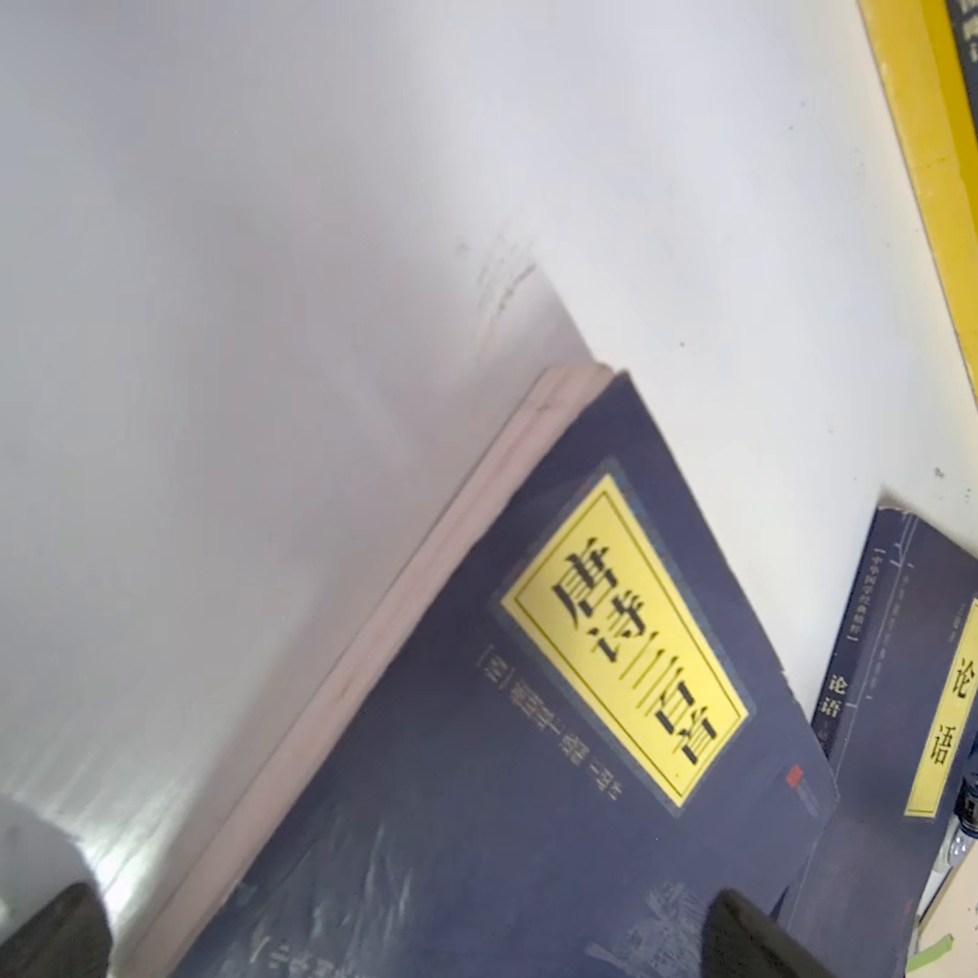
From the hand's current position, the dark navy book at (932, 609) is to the right.
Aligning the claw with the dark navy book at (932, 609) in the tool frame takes 21.2 centimetres to the right and 3.8 centimetres down.
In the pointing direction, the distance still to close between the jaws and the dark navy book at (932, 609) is 14.8 centimetres.
